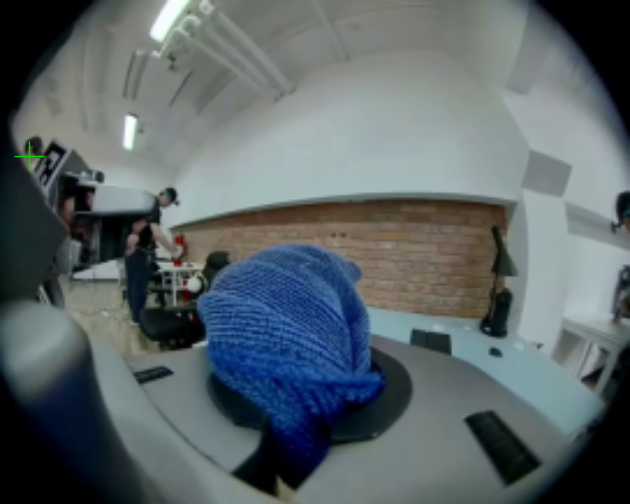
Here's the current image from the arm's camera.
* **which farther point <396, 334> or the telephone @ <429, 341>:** Point <396, 334>
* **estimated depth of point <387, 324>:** 61.1 centimeters
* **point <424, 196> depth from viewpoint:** 68.3 centimeters
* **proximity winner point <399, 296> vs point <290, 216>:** Point <399, 296>
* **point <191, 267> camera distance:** 158.1 centimeters
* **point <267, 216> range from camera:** 131.3 centimeters
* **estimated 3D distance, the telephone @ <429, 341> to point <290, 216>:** 114.2 centimeters
